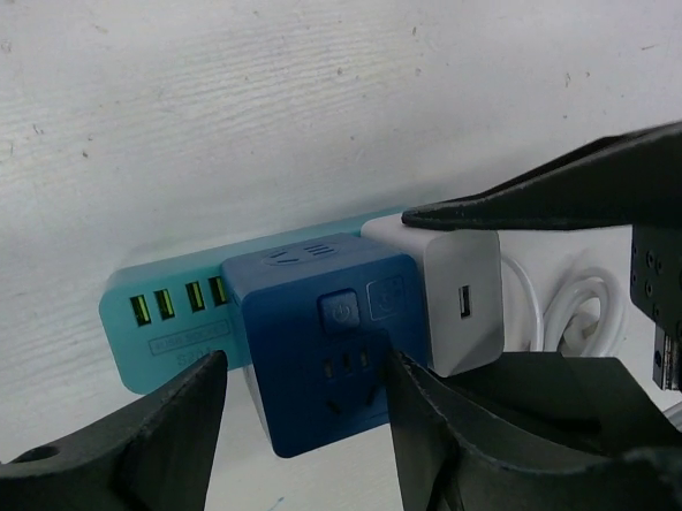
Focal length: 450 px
How far ahead of your fingertips is the white plug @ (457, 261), counting only the way the gripper faces in meters? Answer in JSON.
Answer: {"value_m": 0.026}
How far ahead of your fingertips is the teal socket strip, counting only the way the gripper faces in meters? Answer in JSON.
Answer: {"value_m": 0.030}
If I wanted my jaws lined up with the white plug, how far would I slide sideways in meters? Answer in JSON. Positive means right.
Answer: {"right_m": 0.052}
